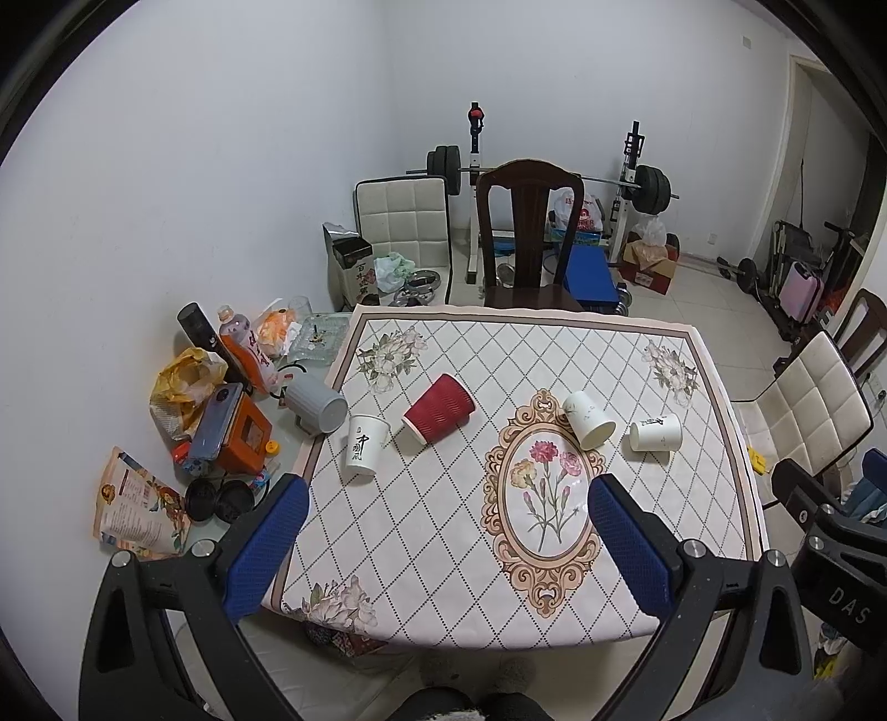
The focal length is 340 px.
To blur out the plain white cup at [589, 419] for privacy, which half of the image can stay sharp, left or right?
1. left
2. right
1
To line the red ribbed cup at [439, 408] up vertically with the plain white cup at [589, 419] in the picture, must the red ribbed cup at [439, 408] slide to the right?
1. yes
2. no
1
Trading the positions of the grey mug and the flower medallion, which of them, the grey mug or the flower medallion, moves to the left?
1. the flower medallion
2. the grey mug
1
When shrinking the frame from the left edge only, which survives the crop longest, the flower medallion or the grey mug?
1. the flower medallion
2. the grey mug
1
